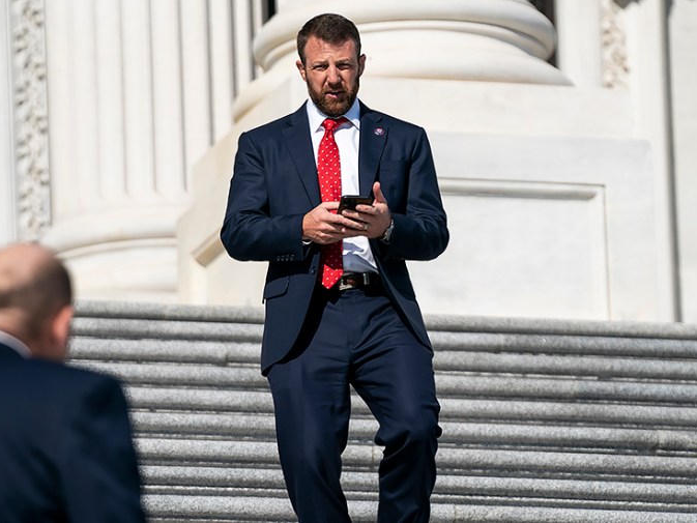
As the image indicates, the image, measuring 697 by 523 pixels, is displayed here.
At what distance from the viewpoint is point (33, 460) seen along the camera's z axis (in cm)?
676

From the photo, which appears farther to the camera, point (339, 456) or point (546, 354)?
point (546, 354)

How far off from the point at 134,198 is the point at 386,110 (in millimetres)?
6613

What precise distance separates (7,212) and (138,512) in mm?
20735

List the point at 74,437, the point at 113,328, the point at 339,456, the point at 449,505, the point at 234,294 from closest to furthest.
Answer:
the point at 74,437 → the point at 339,456 → the point at 449,505 → the point at 113,328 → the point at 234,294

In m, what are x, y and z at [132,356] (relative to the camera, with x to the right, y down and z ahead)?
(-0.90, 0.40, 16.19)

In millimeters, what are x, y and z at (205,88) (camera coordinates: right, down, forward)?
(-970, -1174, 26378)

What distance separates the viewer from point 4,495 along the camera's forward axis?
22.1ft

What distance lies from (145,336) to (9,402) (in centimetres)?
983

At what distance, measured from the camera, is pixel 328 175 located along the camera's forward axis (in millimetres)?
12026

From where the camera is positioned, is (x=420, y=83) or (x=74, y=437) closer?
(x=74, y=437)

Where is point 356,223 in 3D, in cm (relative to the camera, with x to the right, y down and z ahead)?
(2, -11, 1131)

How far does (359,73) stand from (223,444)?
2.91 meters

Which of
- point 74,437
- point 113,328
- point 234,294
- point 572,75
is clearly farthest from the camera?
point 572,75

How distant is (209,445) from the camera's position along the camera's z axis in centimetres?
1446

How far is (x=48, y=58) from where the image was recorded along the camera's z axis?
1053 inches

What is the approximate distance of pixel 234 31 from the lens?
2691cm

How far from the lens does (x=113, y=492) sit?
6.75m

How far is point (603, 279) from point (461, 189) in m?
0.97

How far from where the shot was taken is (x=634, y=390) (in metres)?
16.2

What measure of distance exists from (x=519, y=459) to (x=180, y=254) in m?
7.49

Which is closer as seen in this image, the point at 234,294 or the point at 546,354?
the point at 546,354

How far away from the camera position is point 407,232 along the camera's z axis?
38.1 feet
